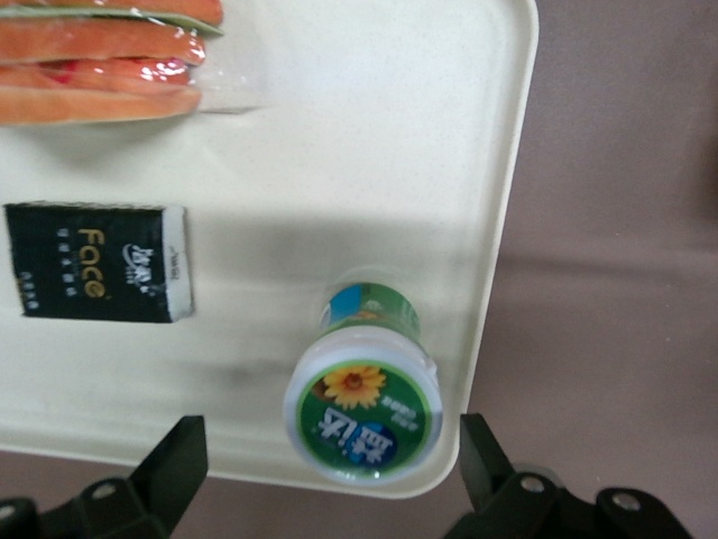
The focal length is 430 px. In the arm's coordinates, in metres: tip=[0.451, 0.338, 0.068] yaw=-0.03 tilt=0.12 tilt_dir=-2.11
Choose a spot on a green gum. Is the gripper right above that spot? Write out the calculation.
Green gum: at (361, 408)
Going straight down, the gripper lands at: (336, 418)
Offset right in the image ≈ 0.010 m
Offset up in the image ≈ 0.010 m
Image right, in the arm's axes = (cos(yaw), sin(yaw)) = (cos(-0.03), sin(-0.03)) = (1.000, -0.030)
Image up, in the arm's axes = (-sin(yaw), cos(yaw)) = (0.030, 1.000)
Move = offset right × image right + offset up × image up = 0.010 × (1.000, -0.030) + 0.010 × (0.030, 1.000) = (0.010, 0.010) m
Target = tip + move = (0.451, 0.338) + (0.010, 0.010) = (0.461, 0.348) m
Distance to move = √(0.010² + 0.010²) = 0.014 m
Lined up (within 0.02 m)? 0.014 < 0.02, so yes
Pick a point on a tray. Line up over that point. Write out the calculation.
Tray: at (338, 168)
Going straight down, the gripper lands at: (336, 418)
Offset right in the image ≈ -0.005 m
Offset up in the image ≈ 0.087 m
Image right, in the arm's axes = (cos(yaw), sin(yaw)) = (cos(-0.03), sin(-0.03)) = (1.000, -0.030)
Image up, in the arm's axes = (-sin(yaw), cos(yaw)) = (0.030, 1.000)
Move = offset right × image right + offset up × image up = -0.005 × (1.000, -0.030) + 0.087 × (0.030, 1.000) = (-0.002, 0.087) m
Target = tip + move = (0.451, 0.338) + (-0.002, 0.087) = (0.449, 0.425) m
Distance to move = √((-0.002)² + 0.087²) = 0.087 m
Lined up to begin with (within 0.02 m)? 0.087 ≥ 0.02, so no
